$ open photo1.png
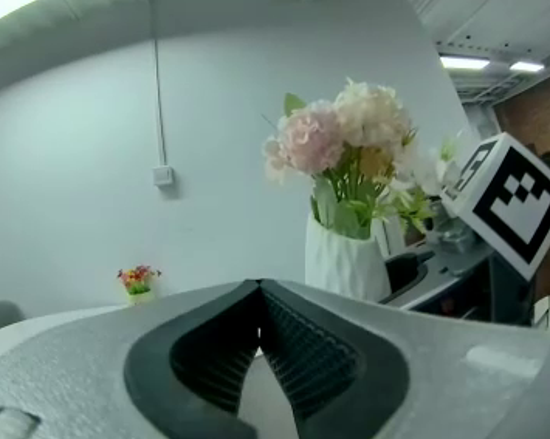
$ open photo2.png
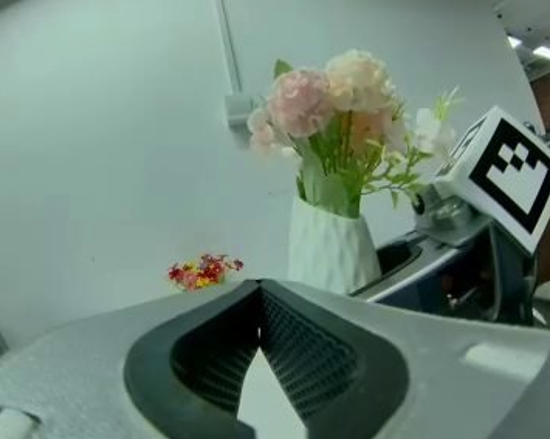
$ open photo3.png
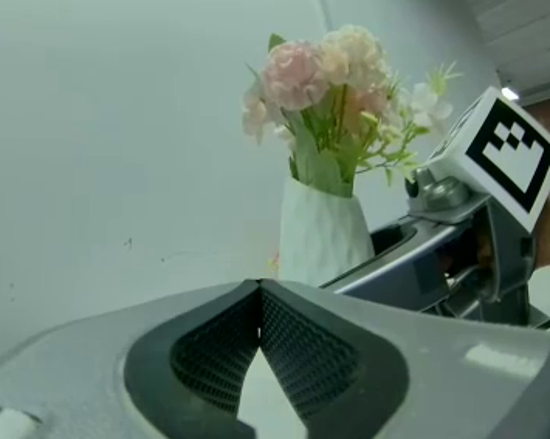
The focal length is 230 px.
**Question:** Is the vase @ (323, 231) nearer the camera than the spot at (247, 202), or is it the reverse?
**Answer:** The vase @ (323, 231).

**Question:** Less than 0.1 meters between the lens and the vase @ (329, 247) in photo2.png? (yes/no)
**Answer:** No.

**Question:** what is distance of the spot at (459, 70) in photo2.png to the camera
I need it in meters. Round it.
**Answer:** 0.82 meters.

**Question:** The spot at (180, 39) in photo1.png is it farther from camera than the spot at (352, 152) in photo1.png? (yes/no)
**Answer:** Yes.

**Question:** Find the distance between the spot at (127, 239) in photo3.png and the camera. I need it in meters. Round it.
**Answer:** 0.38 meters.

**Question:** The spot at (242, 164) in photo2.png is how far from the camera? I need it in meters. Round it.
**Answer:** 0.67 meters.

